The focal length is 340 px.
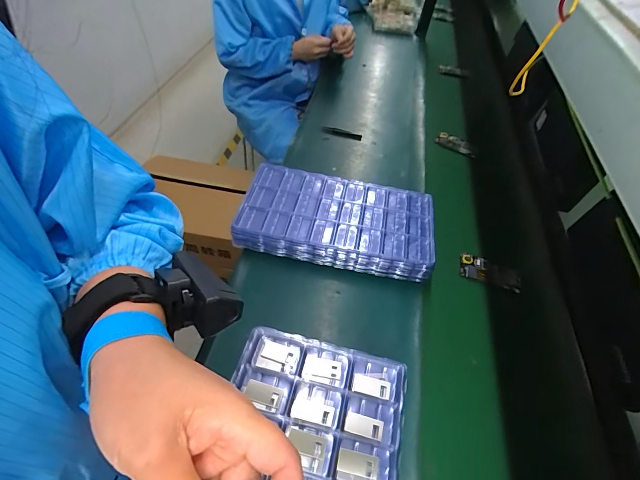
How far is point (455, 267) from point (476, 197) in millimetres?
373

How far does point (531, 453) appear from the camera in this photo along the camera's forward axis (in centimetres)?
53.4

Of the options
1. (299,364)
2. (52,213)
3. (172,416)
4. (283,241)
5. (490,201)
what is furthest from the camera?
(490,201)

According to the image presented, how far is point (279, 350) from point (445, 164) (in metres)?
0.816

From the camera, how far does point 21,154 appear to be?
0.186 meters

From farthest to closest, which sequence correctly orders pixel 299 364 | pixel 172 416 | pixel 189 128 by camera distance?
pixel 189 128 > pixel 299 364 > pixel 172 416

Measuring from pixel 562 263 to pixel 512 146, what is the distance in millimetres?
326

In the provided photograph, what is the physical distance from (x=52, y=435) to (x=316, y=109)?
98.5 cm

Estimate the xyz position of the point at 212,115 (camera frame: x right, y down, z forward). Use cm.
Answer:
(-46.4, -53.7, 152.6)

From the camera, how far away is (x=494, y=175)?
93.6 centimetres

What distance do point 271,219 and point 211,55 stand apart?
2.554ft

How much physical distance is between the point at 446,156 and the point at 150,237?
948 millimetres

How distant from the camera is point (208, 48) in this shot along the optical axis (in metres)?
1.132

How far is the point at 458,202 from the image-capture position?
40.15 inches

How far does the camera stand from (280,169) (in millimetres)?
781

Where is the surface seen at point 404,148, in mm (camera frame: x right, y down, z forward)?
(241, -258, 977)

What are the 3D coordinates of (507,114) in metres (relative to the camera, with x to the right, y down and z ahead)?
(0.590, -0.392, 1.081)

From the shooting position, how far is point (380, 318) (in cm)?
60.4

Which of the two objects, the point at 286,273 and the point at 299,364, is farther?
the point at 286,273

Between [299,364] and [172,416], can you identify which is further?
[299,364]

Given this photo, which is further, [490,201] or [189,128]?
[189,128]

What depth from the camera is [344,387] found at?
0.415 m

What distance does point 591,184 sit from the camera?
0.738 metres
